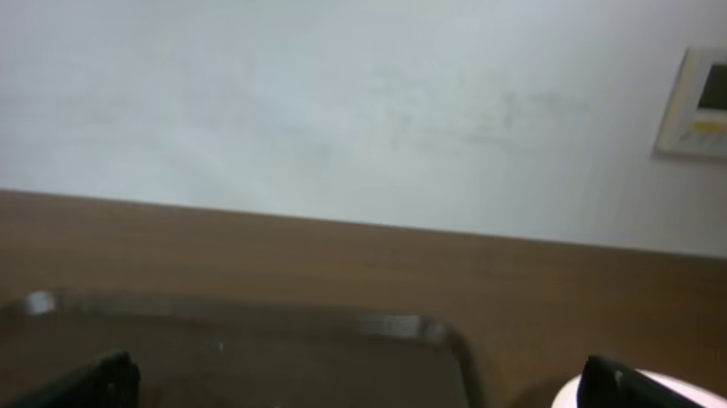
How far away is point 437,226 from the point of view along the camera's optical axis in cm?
64.7

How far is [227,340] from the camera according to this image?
397 mm

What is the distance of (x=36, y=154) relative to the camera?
25.24 inches

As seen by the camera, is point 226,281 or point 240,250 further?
point 240,250

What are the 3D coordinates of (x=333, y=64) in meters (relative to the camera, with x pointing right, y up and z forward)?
(-0.038, 0.174, 0.579)

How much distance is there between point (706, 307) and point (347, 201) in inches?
17.18

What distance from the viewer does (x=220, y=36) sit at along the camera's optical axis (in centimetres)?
57.3

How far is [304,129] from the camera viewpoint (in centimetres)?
60.9

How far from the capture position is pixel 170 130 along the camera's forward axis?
618mm

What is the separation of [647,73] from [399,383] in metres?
0.474

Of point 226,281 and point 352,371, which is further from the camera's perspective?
point 226,281

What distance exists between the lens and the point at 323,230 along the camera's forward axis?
615 mm

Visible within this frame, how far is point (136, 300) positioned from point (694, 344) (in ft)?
1.748

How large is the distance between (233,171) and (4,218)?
0.289 meters

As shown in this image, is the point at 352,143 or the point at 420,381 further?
the point at 352,143

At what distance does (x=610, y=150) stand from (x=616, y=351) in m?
0.277

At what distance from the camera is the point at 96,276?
1.548 feet

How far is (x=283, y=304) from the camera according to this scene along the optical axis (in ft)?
1.477

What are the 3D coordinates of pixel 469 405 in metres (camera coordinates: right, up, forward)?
(0.079, -0.152, 0.349)

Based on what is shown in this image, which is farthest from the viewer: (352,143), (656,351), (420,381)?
(352,143)

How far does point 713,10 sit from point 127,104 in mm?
723

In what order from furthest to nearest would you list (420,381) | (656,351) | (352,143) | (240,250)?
(352,143) → (240,250) → (656,351) → (420,381)

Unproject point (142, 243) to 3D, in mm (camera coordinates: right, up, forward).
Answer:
(-263, -47, 543)
